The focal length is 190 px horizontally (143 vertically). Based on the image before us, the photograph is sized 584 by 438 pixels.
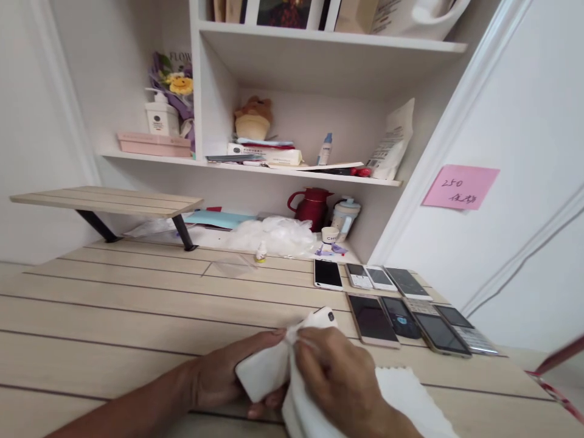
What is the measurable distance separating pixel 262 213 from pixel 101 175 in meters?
0.596

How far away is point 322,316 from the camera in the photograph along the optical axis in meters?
0.283

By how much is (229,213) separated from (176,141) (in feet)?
1.605

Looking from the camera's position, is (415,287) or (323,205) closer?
(415,287)

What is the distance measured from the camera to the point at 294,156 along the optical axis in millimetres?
680

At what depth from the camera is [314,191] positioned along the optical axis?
81.1cm

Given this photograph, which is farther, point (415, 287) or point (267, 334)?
point (415, 287)

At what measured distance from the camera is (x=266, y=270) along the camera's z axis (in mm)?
531

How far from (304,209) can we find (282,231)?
0.670 ft

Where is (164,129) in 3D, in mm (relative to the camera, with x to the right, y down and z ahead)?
(-452, -420, 640)

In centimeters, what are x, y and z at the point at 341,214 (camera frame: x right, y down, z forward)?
(18.5, -2.1, 74.8)

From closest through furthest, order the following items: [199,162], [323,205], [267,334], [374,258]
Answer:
[267,334] < [199,162] < [374,258] < [323,205]

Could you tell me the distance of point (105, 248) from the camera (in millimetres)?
541

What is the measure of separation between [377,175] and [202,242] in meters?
0.618

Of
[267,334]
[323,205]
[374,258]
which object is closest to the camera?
[267,334]

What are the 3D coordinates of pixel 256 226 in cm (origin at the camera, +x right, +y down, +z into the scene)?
(-13.6, 3.9, 72.0)

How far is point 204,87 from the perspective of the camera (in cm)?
43.5

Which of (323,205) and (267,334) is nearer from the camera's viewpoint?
(267,334)

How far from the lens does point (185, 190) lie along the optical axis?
923 millimetres

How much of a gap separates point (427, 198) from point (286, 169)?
389 mm

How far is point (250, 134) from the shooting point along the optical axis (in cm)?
67.2

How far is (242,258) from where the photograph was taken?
1.863 ft

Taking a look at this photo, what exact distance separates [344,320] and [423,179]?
1.556 ft
